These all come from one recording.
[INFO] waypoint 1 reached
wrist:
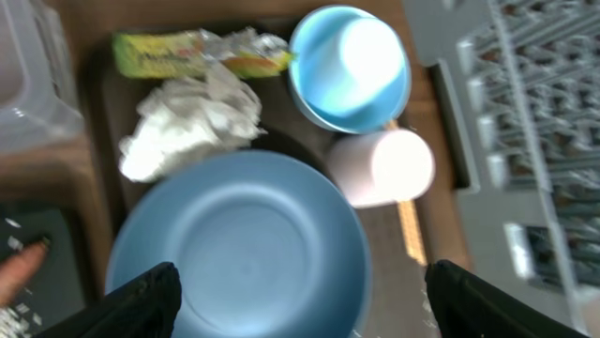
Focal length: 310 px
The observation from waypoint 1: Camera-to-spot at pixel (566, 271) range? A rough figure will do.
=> About 27 cm
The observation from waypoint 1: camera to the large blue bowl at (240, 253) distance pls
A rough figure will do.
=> About 28 cm
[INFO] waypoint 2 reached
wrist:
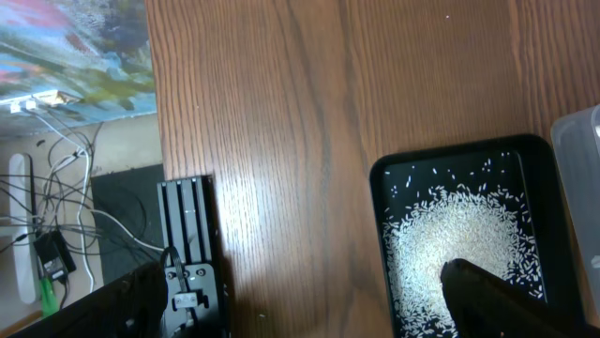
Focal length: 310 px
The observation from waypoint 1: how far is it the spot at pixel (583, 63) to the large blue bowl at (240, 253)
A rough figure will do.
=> About 50 cm
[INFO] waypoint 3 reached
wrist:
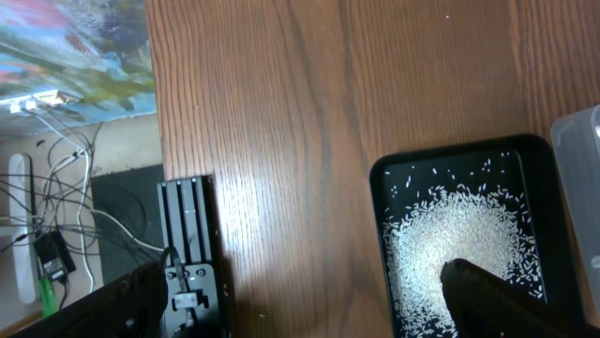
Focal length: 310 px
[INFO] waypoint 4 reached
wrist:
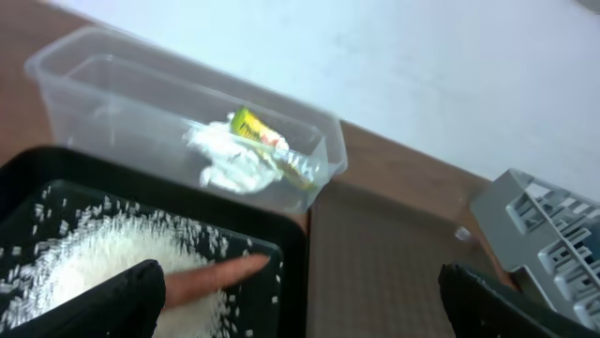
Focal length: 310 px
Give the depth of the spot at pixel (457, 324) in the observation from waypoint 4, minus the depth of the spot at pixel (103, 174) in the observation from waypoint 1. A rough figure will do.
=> -17 cm
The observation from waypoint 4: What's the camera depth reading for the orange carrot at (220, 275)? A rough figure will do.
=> About 27 cm
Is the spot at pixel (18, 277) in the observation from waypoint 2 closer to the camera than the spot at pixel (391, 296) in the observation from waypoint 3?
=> No
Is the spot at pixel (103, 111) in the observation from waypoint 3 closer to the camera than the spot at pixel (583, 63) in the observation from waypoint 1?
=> No
